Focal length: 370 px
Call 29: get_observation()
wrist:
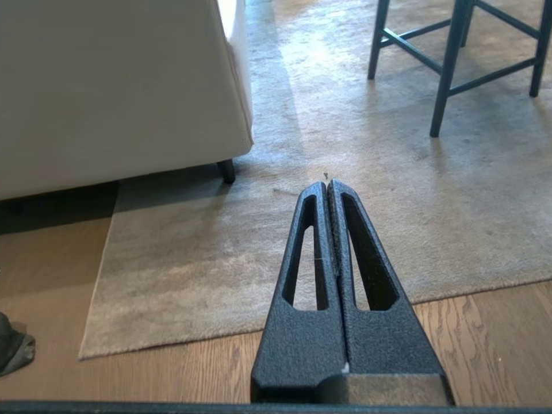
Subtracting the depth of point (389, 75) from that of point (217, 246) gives -36.7 cm.
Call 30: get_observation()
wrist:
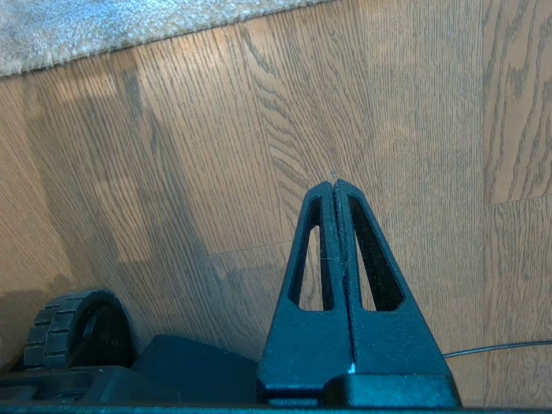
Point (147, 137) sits 45.4 cm from the camera.
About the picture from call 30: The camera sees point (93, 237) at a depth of 51.9 cm.
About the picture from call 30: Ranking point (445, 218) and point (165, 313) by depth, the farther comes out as point (165, 313).
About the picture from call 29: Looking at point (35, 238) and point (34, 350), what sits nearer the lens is point (34, 350).
